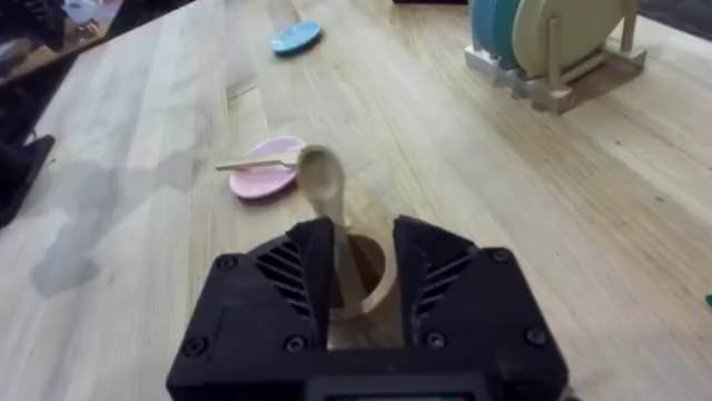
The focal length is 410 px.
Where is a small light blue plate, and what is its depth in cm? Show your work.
Position in the image: (295, 37)
Edges: (272, 49), (320, 25)
Span in the image = √((320 − 272)² + (49 − 25)²) = 54 px
Actual span ≈ 7.5 cm
Distance from the camera = focal length × actual span ÷ span in the image = 410 × 7.5 ÷ 54 = 56.9 cm
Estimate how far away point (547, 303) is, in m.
0.220
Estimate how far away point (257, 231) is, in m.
0.336
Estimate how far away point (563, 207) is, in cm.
25.7
